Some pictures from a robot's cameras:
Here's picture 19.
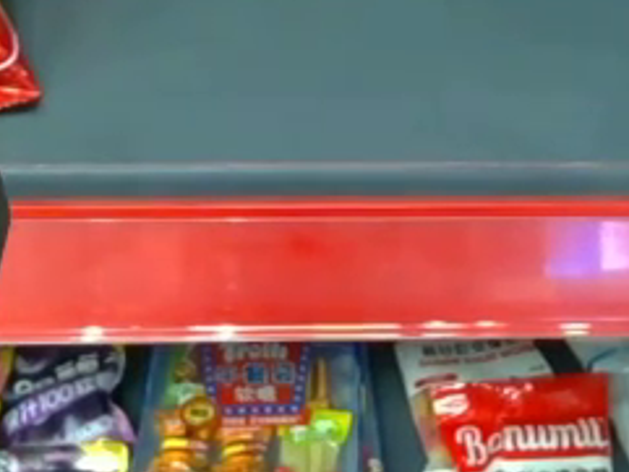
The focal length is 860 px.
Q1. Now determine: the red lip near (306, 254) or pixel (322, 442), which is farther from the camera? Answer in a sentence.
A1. Comparing the red lip near (306, 254) with pixel (322, 442), the object at greater depth is pixel (322, 442).

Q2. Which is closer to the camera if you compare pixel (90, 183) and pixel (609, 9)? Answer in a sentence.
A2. For pixel (90, 183) versus pixel (609, 9), closer to the camera is pixel (90, 183).

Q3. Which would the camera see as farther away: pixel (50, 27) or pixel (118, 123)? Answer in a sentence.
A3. Seen from the camera, of pixel (50, 27) and pixel (118, 123) the further one is pixel (50, 27).

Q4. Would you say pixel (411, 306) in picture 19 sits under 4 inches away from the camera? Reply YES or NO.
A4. NO

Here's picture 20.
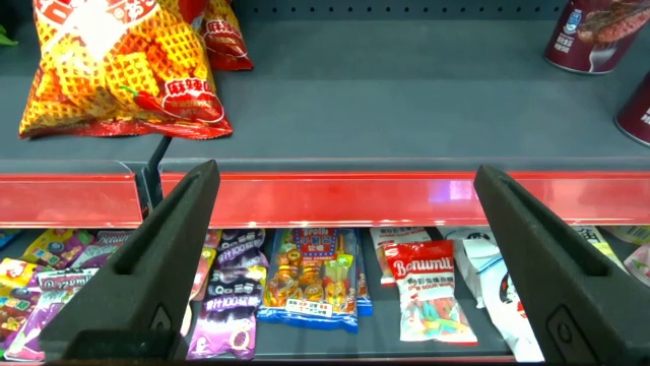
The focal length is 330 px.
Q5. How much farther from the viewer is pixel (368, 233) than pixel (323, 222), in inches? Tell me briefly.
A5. Relative to pixel (323, 222), pixel (368, 233) is further back by 17 inches.

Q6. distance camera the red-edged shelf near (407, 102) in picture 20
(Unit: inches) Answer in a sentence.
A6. The camera depth at the red-edged shelf near (407, 102) in picture 20 is 12 inches.

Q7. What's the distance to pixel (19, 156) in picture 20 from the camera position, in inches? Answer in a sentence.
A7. From the lens, pixel (19, 156) in picture 20 is about 10 inches away.

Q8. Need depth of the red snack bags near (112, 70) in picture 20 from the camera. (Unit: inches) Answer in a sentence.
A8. The red snack bags near (112, 70) in picture 20 lies at roughly 10 inches from the camera.

